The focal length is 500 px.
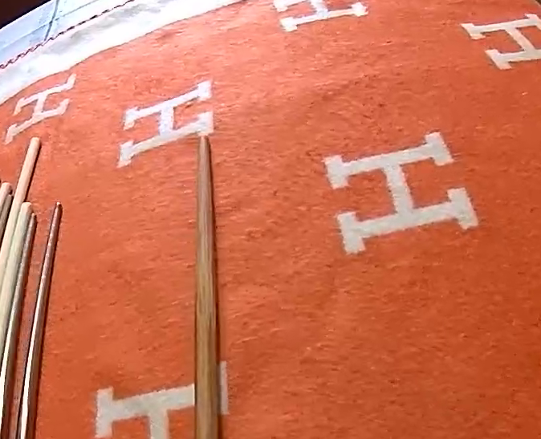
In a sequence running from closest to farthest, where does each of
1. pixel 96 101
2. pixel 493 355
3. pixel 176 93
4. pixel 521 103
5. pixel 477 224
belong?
pixel 493 355 → pixel 477 224 → pixel 521 103 → pixel 176 93 → pixel 96 101

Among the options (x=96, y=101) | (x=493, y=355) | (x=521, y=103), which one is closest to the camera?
(x=493, y=355)

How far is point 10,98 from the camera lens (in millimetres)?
306

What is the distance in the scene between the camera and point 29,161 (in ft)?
0.774

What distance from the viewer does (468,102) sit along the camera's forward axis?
185 mm

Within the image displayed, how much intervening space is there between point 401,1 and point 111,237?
0.647 ft

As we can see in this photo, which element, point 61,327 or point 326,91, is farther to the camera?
point 326,91

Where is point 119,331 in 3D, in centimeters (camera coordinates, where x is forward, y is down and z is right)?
(15.6, 3.6, -5.1)

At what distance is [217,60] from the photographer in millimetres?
248

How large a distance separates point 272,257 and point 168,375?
0.165ft

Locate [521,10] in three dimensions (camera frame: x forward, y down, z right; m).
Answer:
(0.225, -0.123, 0.134)

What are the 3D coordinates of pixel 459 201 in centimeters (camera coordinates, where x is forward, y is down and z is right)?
(15.6, -0.9, 6.2)

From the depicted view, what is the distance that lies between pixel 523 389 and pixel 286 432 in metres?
0.067

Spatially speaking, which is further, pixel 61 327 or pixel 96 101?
pixel 96 101

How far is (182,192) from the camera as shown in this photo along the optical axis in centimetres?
19.0

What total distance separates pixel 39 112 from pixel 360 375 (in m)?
0.245

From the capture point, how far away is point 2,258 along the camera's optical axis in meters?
0.191

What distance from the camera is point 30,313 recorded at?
0.570 feet

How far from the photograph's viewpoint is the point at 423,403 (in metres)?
0.118

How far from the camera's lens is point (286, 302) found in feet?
0.484

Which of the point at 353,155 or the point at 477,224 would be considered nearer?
the point at 477,224

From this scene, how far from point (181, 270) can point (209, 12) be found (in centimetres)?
19.4

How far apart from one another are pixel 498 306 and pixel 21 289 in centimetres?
17.5
